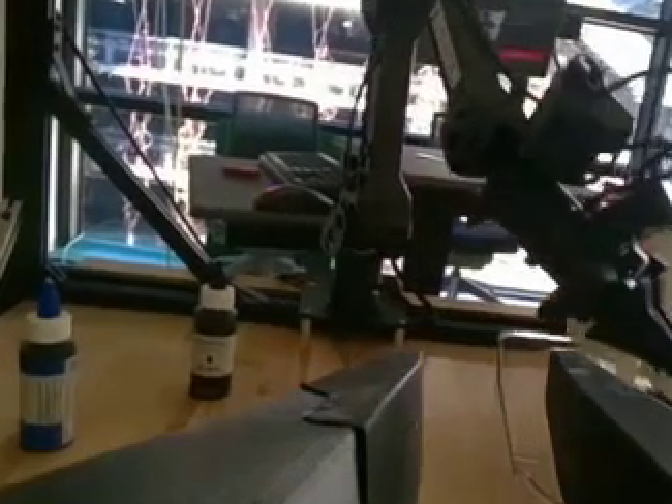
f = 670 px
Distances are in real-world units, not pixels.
The straight-line distance between pixel column 141, row 69 and pixel column 25, row 257 is 3.0 m.
Comparing pixel column 25, row 436 with pixel column 317, row 110, the nearer to the camera is pixel column 25, row 436.
In camera coordinates, pixel column 25, row 257 has a depth of 0.8 m.
